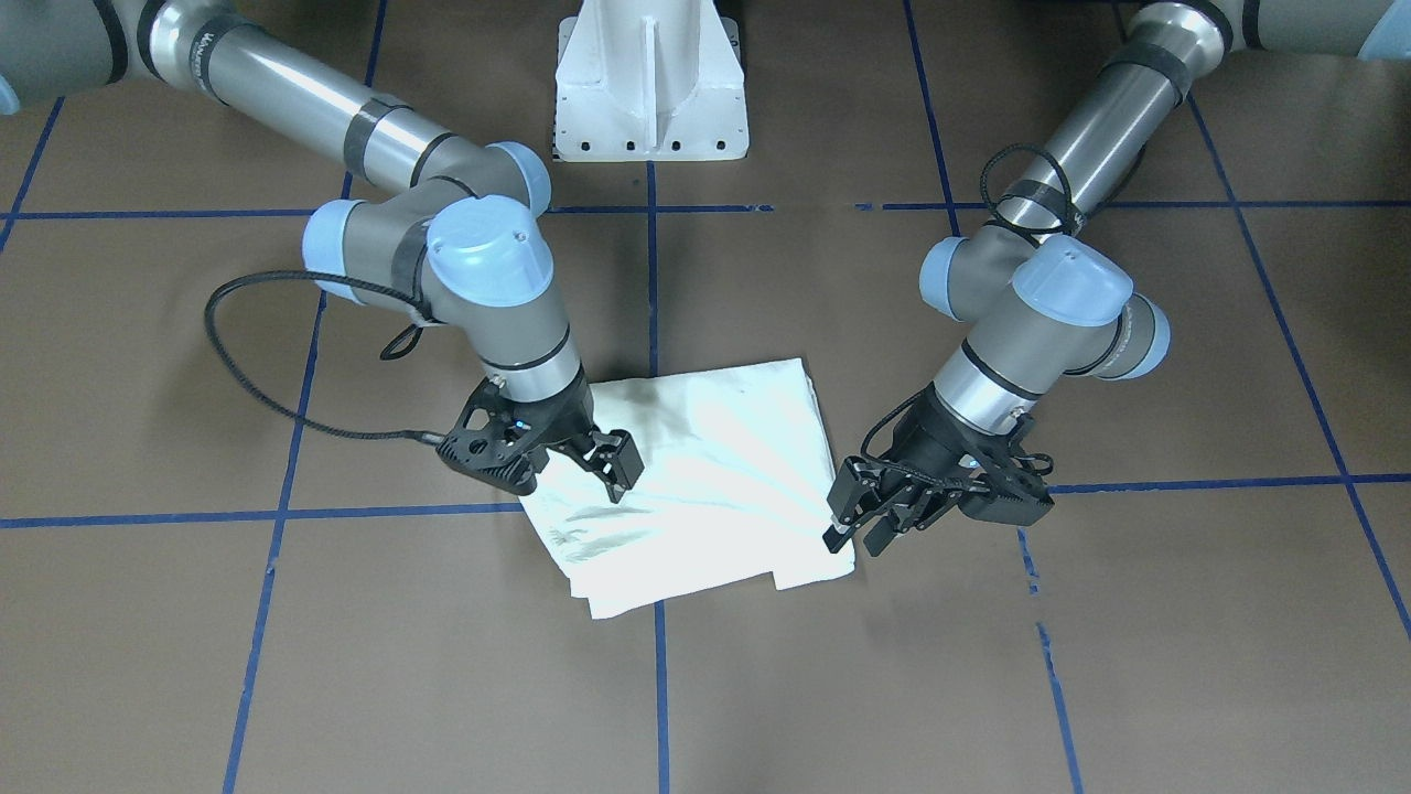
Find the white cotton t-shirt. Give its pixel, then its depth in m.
(738, 463), 0.823 m
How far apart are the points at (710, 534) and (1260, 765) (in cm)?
58.7
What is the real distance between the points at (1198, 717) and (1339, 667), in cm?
17.1
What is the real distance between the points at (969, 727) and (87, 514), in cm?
93.5
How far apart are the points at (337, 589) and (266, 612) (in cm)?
7.1
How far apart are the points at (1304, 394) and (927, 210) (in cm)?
50.7
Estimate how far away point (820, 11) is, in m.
1.18
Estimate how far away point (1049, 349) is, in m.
0.56
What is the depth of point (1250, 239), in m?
1.02
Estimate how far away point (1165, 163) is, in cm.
107.1
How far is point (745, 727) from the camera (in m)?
0.75
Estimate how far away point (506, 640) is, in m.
0.77
